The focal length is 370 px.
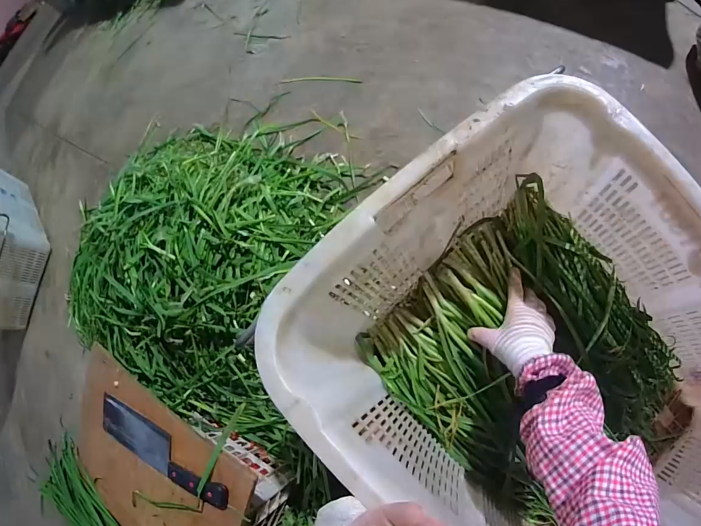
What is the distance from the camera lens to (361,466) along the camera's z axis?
0.31 m

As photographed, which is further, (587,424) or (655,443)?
(655,443)

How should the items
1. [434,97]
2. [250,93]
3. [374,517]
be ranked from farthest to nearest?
[250,93]
[434,97]
[374,517]

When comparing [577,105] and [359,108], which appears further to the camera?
[359,108]

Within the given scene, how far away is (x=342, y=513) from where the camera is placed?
0.916ft

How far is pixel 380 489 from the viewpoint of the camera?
0.964 ft

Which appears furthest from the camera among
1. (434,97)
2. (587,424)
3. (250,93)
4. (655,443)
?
(250,93)

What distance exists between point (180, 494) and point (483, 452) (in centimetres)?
48.5

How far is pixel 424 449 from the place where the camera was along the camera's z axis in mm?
489

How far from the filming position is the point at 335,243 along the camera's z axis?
1.135ft

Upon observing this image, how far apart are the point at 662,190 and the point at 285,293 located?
0.42 metres

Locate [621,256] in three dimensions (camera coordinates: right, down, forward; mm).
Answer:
(415, -13, 468)

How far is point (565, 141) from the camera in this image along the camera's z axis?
15.71 inches

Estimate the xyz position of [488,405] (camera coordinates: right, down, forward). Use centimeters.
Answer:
(21.1, 22.7, 53.1)

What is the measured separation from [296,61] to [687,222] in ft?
3.11

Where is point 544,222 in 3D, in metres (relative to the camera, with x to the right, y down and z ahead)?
(0.306, -0.067, 0.536)

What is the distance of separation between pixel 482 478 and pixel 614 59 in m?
1.04

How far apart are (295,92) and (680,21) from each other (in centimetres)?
122.1

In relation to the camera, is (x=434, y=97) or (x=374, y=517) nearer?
(x=374, y=517)

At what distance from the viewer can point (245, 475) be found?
394 mm

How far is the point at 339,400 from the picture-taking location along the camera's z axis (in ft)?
1.28

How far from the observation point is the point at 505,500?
503mm

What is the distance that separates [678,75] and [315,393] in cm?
113.8
